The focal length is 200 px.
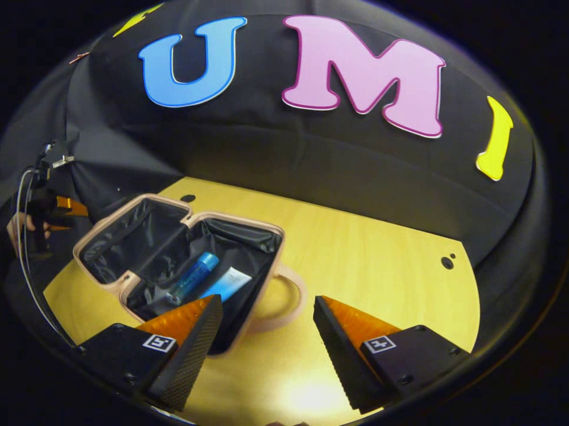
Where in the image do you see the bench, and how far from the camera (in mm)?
(371, 260), 424 mm

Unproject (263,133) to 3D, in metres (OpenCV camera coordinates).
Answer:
(-0.048, -0.225, 0.431)

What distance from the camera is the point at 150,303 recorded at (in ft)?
0.878

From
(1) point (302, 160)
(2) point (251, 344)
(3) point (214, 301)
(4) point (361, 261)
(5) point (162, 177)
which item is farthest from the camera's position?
(5) point (162, 177)

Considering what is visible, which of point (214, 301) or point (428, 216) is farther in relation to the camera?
point (428, 216)

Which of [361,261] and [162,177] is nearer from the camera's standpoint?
[361,261]

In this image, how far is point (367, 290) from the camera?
0.348 m

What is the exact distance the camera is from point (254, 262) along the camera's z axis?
0.389 metres

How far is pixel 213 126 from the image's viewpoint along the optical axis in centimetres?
43.4

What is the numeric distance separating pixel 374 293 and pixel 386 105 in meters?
0.452

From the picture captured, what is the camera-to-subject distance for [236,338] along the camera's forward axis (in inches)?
7.69

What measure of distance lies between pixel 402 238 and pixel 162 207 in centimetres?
71.4

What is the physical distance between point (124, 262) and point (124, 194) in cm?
44.4

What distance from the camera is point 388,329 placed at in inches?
3.05

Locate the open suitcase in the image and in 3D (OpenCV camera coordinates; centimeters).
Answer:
[180, 260], at (-22.9, 12.1, 36.2)

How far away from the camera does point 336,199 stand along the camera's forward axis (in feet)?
1.809

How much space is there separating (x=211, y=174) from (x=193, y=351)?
615 millimetres

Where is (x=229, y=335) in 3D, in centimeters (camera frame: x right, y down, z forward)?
(-7.7, 21.0, 21.9)

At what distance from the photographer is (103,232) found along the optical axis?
31.7 cm
